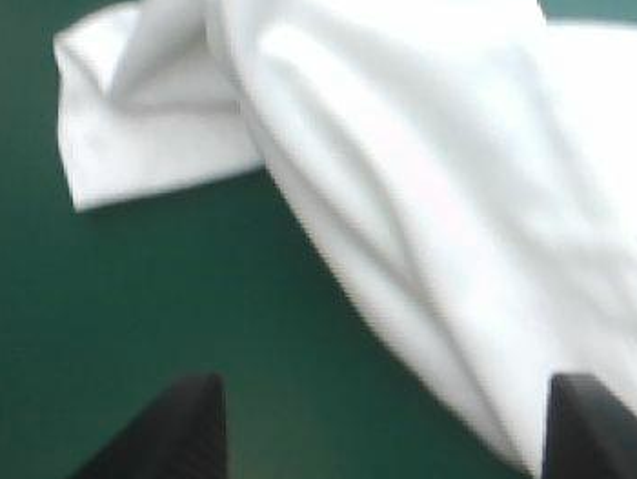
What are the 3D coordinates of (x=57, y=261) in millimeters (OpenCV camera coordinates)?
(-77, 6, 275)

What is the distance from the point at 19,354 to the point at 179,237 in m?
0.061

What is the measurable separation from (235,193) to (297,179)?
0.105ft

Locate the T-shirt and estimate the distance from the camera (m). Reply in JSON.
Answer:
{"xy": [355, 119], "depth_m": 0.227}

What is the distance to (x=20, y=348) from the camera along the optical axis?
27.9cm

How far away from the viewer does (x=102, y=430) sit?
0.274m

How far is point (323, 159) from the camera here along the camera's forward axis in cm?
22.9

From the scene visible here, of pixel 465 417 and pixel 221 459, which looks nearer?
pixel 221 459

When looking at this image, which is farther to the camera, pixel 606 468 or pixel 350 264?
pixel 350 264

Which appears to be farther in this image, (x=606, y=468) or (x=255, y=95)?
(x=255, y=95)

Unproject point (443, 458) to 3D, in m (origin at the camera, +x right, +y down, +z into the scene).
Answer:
(0.035, 0.061, 0.252)

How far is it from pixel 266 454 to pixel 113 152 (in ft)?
0.322

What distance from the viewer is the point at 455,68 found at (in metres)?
0.221

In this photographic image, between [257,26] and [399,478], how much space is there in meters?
0.130

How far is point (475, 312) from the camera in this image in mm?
218

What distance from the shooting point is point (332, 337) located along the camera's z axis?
0.846 ft

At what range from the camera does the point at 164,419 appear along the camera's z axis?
4.07 inches

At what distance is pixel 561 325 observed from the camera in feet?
0.713
